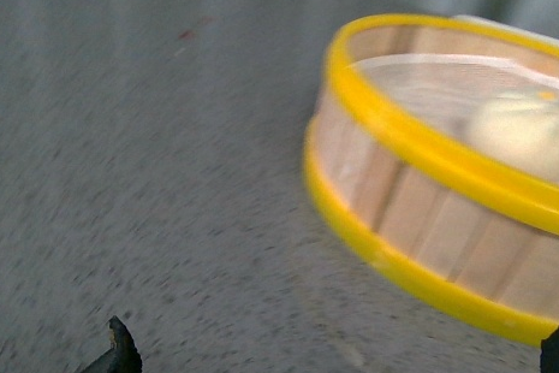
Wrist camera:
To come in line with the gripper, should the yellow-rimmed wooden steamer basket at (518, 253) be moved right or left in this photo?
Left
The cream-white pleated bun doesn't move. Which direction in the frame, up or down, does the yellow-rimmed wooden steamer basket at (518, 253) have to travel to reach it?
Up
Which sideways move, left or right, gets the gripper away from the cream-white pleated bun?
Left
